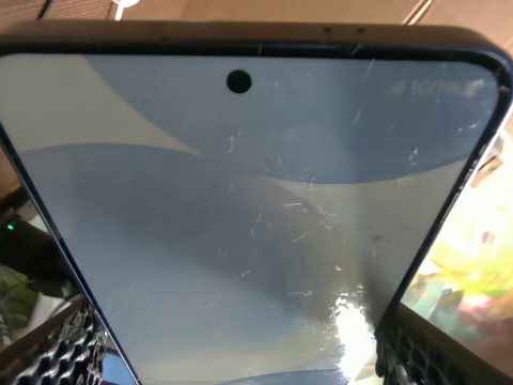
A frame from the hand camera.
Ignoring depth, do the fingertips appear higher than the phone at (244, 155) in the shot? no
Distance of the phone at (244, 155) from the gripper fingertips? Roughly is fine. 5 cm
